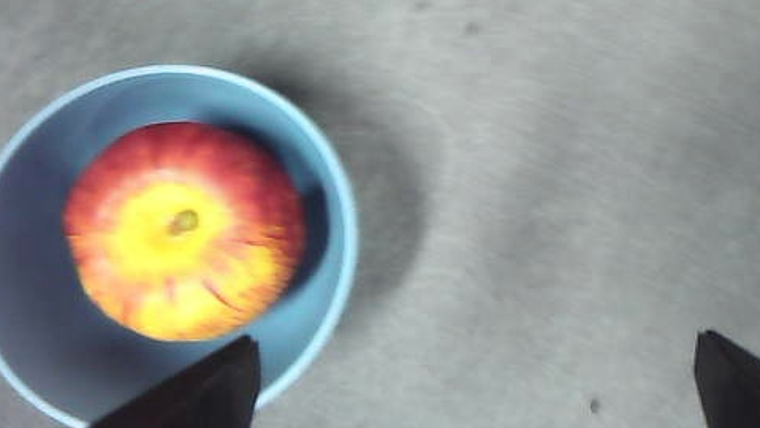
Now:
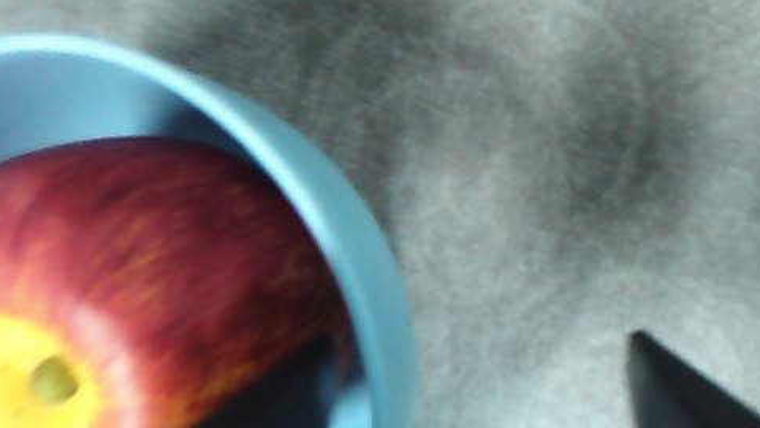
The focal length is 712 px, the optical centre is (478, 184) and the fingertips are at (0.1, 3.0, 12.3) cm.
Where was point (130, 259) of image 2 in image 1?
[239, 165]
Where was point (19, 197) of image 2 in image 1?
[186, 133]
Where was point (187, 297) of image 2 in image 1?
[264, 185]
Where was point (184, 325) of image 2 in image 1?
[263, 196]
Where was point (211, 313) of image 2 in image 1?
[271, 196]
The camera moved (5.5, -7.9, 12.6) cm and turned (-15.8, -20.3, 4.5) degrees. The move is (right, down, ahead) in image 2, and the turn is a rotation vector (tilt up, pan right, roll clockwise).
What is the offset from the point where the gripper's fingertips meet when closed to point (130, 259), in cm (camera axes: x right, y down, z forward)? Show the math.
Match in image 1: (239, 165)
Lens distortion: small
With the camera's turn undone = (239, 165) rotated by (15.8, 20.3, -4.5) degrees = (488, -24)
Shift in x = 488 - 130 = 358 px
Pixels from centre = 488 - 478 = 10 px
Depth = (focal length * move right - pixels from centre * move ahead) / shift = (712 * 5.5 - 10 * 12.6) / 358 = (3916 - 126) / 358 = 3790 / 358 = 10.6 cm
Right of the camera = (x - centre x) * depth / focal length = (130 - 478) * 10.6 / 712 = -5.2 cm
Down from the camera = (y - centre y) * depth / focal length = (259 - 184) * 10.6 / 712 = 1.1 cm
Offset = (right, down, depth) - fingertips = (-5.2, 1.1, 10.6) - (0.1, 3.0, 12.3) = (-5.3, -1.9, -1.7) cm
Between the fingers? no
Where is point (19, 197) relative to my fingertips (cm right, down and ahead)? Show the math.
Match in image 1: (186, 133)
Lens distortion: small
With the camera's turn undone = (186, 133) rotated by (15.8, 20.3, -4.5) degrees = (436, -50)
Shift in x = 436 - 19 = 417 px
Pixels from centre = 436 - 478 = -42 px
Depth = (focal length * move right - pixels from centre * move ahead) / shift = (712 * 5.5 - (-42) * 12.6) / 417 = (3916 - (-529.2)) / 417 = 4445.2 / 417 = 10.7 cm
Right of the camera = (x - centre x) * depth / focal length = (19 - 478) * 10.7 / 712 = -6.9 cm
Down from the camera = (y - centre y) * depth / focal length = (197 - 184) * 10.7 / 712 = 0.2 cm
Offset = (right, down, depth) - fingertips = (-6.9, 0.2, 10.7) - (0.1, 3.0, 12.3) = (-7.0, -2.8, -1.6) cm
Between the fingers? no
